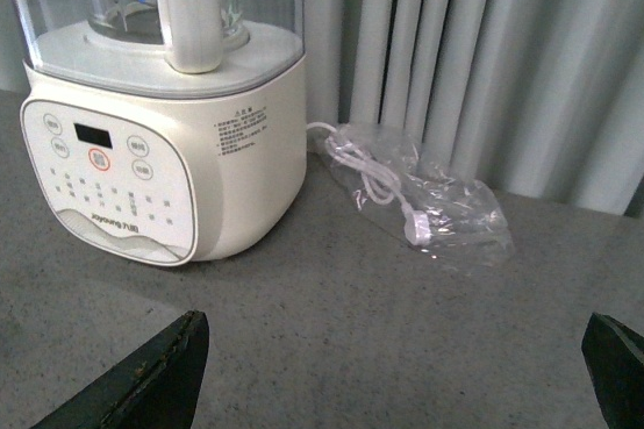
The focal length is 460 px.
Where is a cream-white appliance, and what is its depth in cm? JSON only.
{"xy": [165, 106], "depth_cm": 31.6}
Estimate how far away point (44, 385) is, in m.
0.319
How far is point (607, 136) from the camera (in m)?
0.539
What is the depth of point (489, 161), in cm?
58.2
